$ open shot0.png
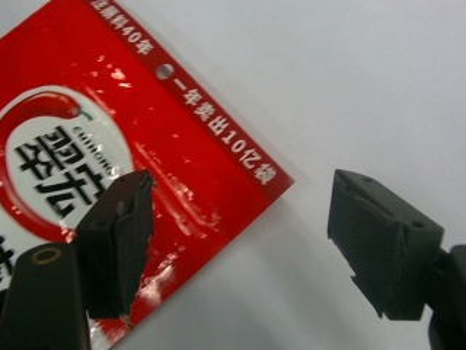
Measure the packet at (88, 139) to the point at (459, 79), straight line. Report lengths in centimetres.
18.3 centimetres
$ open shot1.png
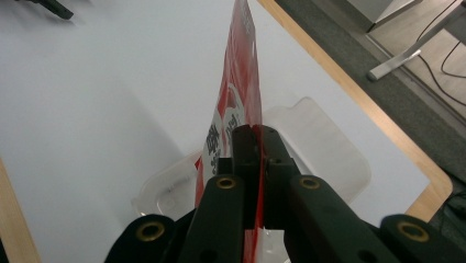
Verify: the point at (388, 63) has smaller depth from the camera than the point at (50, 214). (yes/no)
No
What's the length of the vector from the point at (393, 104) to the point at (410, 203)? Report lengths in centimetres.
121.8 centimetres
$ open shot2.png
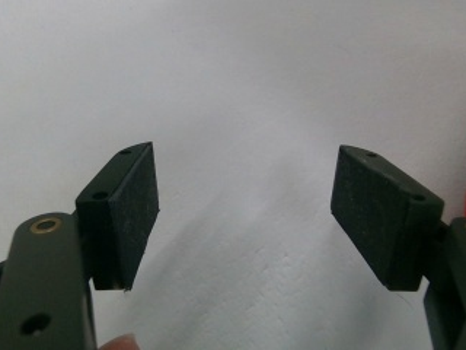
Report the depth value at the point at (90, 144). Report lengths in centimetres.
15.2 centimetres
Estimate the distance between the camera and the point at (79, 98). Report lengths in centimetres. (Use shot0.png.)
14.8 centimetres
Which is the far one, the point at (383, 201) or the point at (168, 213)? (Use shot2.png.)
The point at (168, 213)
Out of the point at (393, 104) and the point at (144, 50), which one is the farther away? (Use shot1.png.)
The point at (393, 104)
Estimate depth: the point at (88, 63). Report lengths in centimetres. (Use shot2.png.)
18.3 centimetres
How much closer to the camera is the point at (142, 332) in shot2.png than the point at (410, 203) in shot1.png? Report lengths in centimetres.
27.6 centimetres
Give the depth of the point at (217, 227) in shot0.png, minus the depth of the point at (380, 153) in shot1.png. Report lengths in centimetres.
-28.0 centimetres
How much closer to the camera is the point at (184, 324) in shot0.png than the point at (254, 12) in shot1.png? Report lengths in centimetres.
36.0 centimetres
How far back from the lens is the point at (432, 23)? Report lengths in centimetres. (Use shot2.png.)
19.2 centimetres
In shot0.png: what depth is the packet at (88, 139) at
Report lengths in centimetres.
14.5 centimetres
